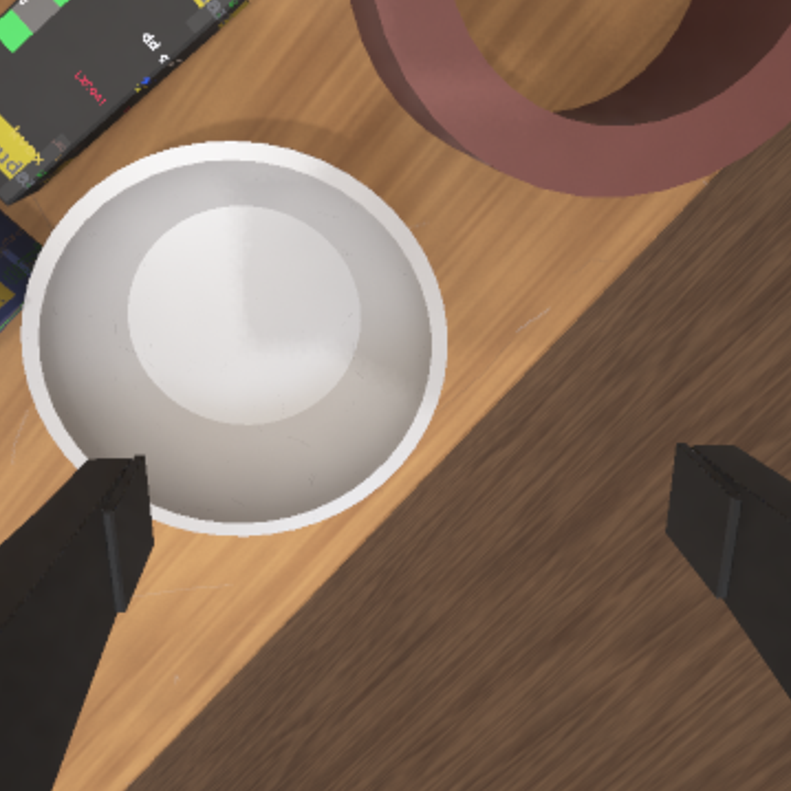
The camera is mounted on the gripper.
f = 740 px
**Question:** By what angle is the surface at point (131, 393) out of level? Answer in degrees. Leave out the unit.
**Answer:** 46

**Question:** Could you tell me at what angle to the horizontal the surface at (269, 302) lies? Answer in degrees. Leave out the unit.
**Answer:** 0

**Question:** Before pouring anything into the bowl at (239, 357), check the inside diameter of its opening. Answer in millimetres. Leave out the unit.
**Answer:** 93

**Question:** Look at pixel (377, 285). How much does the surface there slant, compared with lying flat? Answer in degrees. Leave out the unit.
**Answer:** 47

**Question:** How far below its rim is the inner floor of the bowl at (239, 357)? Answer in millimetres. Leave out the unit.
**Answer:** 27

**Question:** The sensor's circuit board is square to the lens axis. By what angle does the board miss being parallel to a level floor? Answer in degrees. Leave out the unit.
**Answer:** 26

